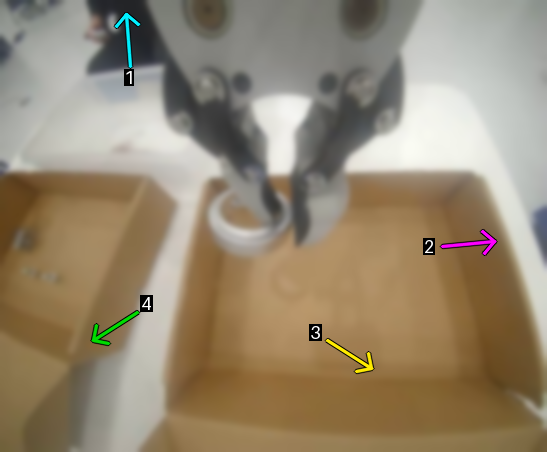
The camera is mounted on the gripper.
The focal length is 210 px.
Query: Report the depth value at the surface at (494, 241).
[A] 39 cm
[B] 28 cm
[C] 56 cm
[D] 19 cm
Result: D
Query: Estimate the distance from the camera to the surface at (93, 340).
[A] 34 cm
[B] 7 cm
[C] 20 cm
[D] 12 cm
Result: C
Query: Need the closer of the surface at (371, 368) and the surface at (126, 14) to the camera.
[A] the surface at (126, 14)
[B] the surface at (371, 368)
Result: B
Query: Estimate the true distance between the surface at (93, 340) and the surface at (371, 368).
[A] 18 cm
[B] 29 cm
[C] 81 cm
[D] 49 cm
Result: B
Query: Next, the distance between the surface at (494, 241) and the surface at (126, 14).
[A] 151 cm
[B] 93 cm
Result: A
